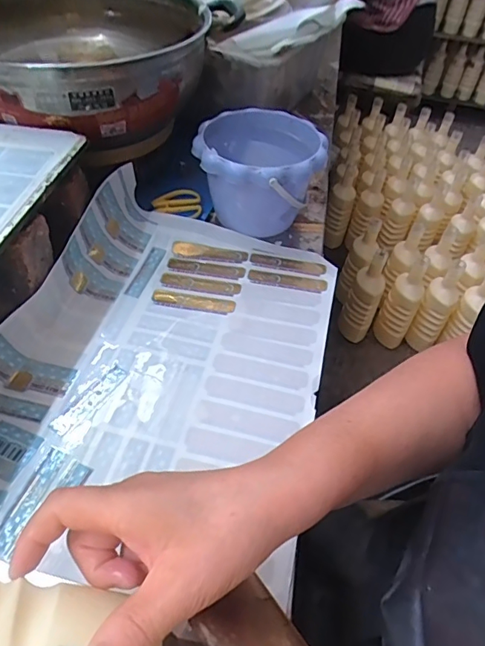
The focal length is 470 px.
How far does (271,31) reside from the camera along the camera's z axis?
68.4 centimetres

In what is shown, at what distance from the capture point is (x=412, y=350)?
125.7 centimetres

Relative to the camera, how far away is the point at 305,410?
1.441 feet

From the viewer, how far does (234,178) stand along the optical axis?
518 millimetres

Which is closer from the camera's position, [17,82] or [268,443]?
[268,443]

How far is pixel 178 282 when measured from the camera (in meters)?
0.54

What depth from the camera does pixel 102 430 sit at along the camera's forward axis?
16.25 inches

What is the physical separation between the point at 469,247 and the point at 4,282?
1392 mm

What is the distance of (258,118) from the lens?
614 millimetres

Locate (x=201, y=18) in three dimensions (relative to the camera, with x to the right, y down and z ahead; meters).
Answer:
(-0.051, -0.379, 0.580)

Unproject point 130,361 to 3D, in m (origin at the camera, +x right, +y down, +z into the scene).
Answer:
(-0.111, 0.038, 0.464)

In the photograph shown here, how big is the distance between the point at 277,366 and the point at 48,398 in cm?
22.0

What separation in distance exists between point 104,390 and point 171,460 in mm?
96

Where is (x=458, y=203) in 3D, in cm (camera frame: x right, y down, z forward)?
(69.7, -38.6, 151.1)

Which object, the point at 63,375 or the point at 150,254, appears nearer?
the point at 63,375

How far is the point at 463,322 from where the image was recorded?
1.15m

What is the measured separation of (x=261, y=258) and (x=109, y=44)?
0.39 m

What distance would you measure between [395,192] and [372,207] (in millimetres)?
214

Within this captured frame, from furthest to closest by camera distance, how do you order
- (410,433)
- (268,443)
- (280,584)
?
(268,443) > (280,584) > (410,433)

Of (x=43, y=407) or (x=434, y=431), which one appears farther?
(x=43, y=407)

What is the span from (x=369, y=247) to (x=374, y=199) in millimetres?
270

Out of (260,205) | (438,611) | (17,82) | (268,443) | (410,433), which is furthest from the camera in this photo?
(260,205)

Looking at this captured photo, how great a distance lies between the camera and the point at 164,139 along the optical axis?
0.64 meters
